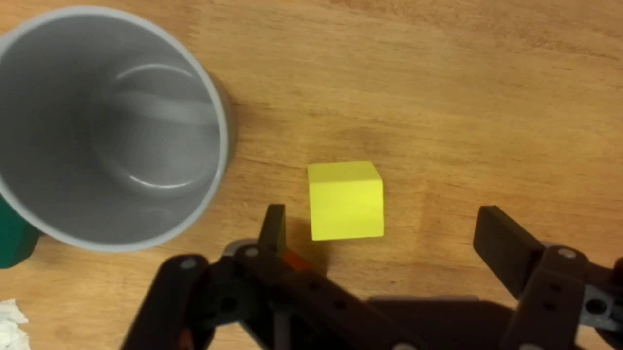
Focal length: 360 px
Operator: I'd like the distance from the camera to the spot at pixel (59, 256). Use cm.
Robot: 19.3
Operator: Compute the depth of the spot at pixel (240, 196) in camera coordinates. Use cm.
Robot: 19.1
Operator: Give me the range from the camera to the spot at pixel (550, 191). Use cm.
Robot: 19.8
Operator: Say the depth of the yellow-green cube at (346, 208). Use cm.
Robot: 16.3
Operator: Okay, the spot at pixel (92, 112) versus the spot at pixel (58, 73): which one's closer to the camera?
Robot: spot at pixel (58, 73)
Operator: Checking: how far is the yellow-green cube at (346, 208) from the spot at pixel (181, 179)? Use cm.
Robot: 8.8
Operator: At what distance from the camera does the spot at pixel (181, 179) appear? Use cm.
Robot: 18.6
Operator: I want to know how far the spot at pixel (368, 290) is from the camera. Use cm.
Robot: 20.5
